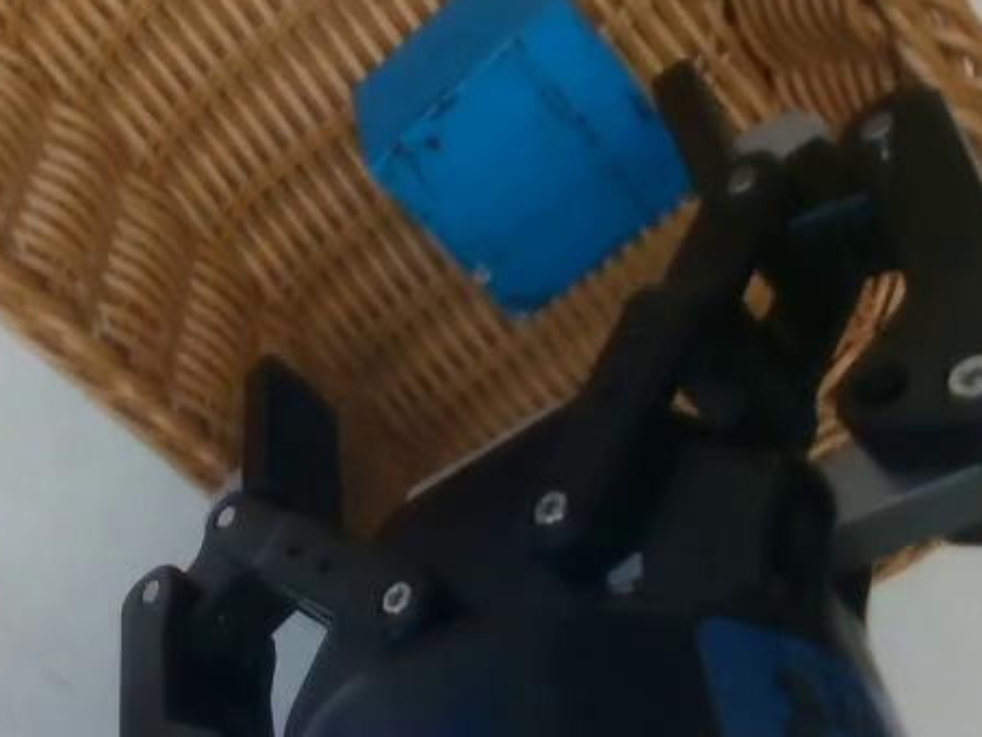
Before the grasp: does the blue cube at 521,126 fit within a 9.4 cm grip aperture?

yes

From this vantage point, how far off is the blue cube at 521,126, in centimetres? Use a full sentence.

Relative to the camera, the blue cube at 521,126 sits at a depth of 26.0 cm.

